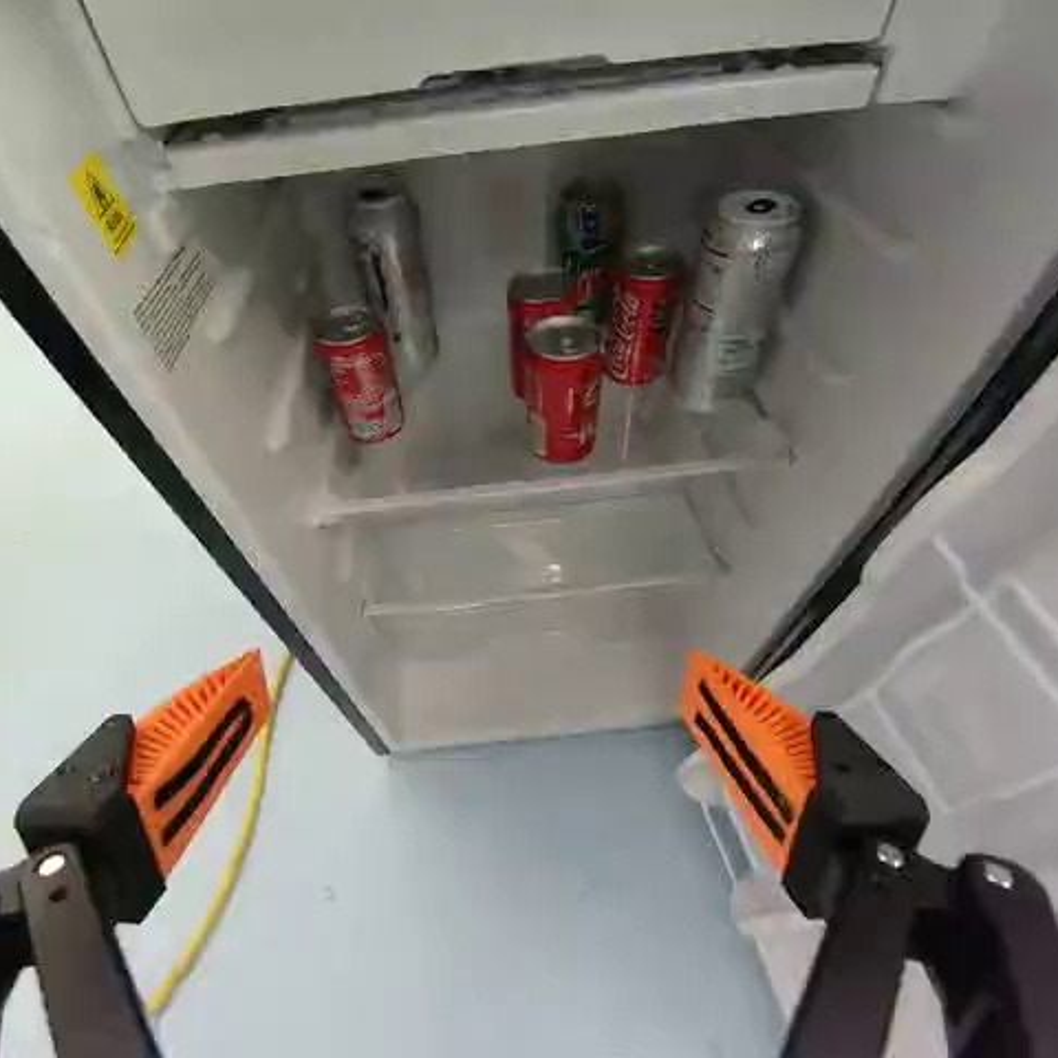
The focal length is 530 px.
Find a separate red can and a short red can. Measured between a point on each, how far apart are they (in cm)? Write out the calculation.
Separate red can: at (349, 340), depth ≈ 39.9 cm
Short red can: at (653, 270), depth ≈ 42.7 cm
Difference in the image plane ≈ 25.0 cm
Depth difference = 42.7 - 39.9 = 2.8 cm
Straight-line distance = √(difference in the image plane² + depth difference²) = √(25.0² + 2.8²) = 25.2 cm
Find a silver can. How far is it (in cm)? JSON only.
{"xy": [750, 243], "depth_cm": 35.3}
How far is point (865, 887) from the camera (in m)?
0.098
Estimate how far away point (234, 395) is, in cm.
32.0
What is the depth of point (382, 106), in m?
0.241
